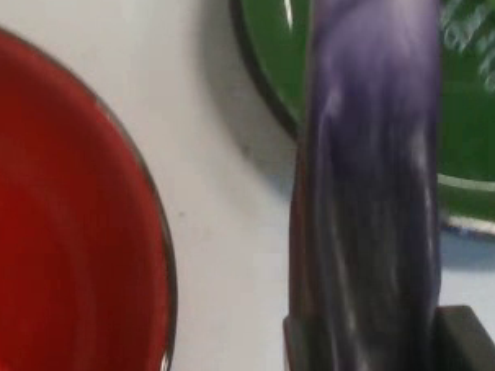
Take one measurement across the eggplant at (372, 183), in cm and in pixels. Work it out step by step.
Physical size: about 2.6 cm
Edges: (293, 190), (434, 179)
Size in the image = sqrt((434 - 293)^2 + (190 - 179)^2) = 141 px
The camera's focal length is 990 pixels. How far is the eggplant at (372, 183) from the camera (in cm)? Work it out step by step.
Depth = focal length * physical size / size in the image = 990 * 2.6 / 141 = 18.3 cm
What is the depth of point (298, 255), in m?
0.184
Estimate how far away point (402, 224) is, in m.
0.177
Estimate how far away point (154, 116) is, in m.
0.414
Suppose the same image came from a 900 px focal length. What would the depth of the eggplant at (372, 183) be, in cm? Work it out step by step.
Depth = focal length * physical size / size in the image = 900 * 2.6 / 141 = 16.6 cm
